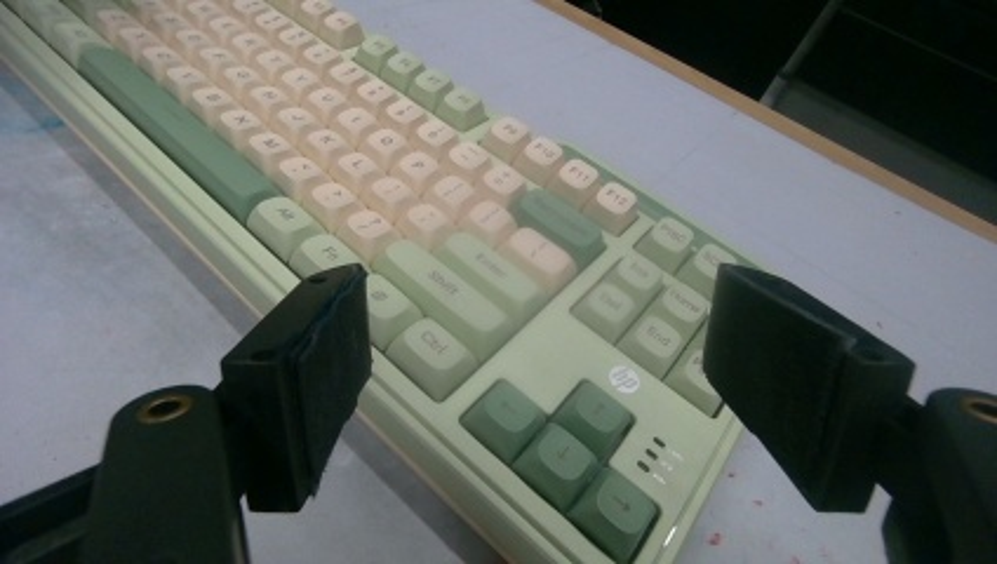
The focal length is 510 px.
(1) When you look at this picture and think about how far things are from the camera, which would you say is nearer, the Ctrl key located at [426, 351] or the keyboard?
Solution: Ctrl key
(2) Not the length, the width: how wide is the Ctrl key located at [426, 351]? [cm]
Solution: 2.2
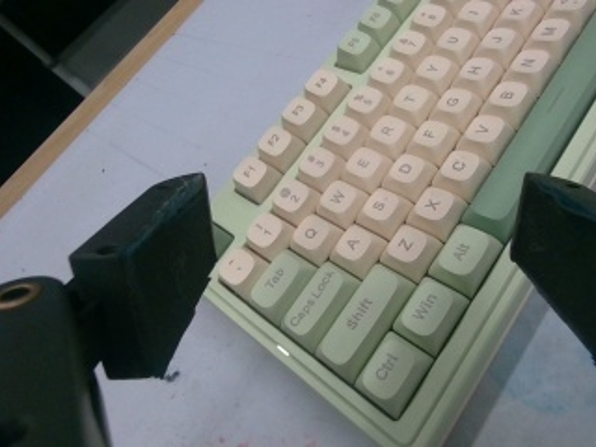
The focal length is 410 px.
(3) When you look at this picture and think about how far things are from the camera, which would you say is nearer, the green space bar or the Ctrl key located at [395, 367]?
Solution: Ctrl key
